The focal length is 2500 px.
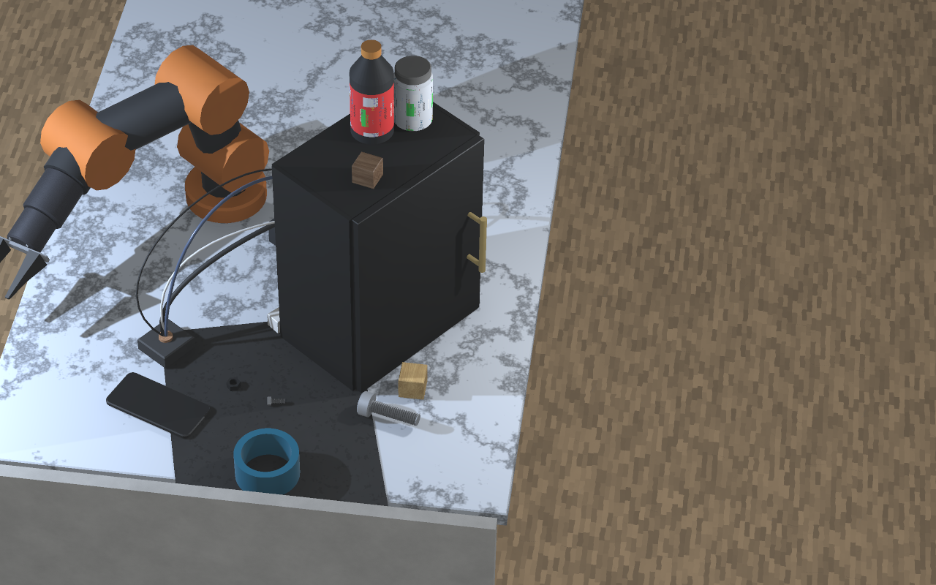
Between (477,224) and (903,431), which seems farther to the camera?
(903,431)

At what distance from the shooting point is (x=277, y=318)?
399.7 centimetres

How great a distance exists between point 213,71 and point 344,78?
0.505 meters

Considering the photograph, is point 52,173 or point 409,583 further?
point 52,173

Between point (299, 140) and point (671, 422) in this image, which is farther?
point (671, 422)

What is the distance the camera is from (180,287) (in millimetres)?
3928

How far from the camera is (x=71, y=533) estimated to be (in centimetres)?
342.1

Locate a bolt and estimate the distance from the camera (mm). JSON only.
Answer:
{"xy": [385, 409], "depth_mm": 3866}

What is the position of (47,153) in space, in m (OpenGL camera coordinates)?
(-0.675, 0.224, -4.025)

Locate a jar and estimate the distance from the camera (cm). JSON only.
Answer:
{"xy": [413, 93], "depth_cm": 374.1}

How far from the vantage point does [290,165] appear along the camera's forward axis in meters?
3.744

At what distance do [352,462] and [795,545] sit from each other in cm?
115.0

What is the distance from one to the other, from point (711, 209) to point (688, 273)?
0.657 feet

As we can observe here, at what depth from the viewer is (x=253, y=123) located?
4366 mm

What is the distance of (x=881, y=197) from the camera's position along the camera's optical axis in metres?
5.303

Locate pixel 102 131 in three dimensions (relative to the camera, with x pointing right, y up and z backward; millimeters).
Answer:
(-580, 255, -3965)

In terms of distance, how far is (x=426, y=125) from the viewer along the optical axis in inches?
149.53

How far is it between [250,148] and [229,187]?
7.5 centimetres

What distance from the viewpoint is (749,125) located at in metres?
5.458
